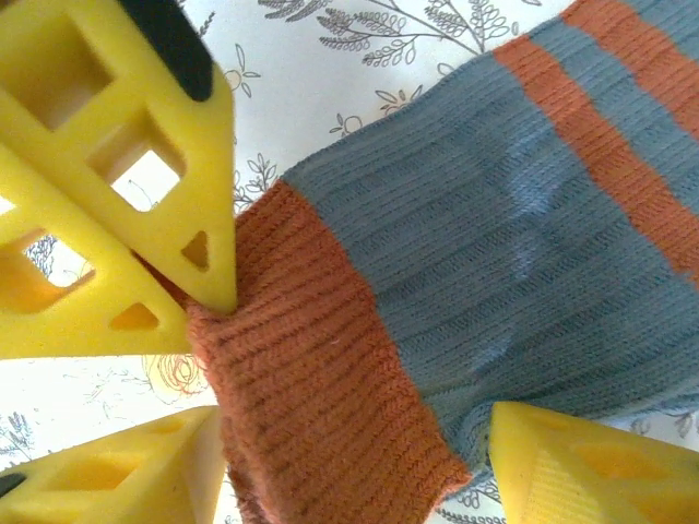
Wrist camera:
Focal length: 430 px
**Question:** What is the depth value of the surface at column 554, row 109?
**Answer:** 9.7 centimetres.

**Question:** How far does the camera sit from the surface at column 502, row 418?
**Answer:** It's about 8.5 centimetres away.

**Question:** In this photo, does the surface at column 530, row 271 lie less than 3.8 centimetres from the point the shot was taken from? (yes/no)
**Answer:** no

